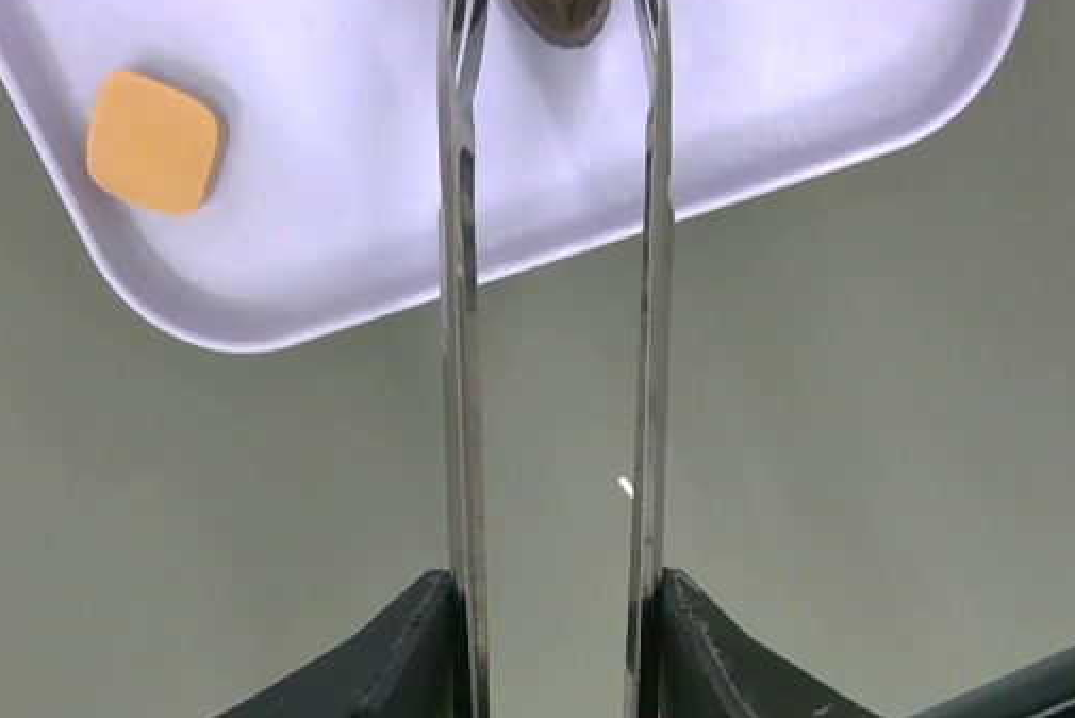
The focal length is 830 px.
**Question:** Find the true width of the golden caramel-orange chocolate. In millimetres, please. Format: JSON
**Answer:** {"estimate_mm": 28}

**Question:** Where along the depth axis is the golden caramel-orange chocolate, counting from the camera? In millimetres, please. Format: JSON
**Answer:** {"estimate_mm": 186}

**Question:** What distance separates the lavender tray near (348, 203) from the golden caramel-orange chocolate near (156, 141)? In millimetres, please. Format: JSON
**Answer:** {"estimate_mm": 44}

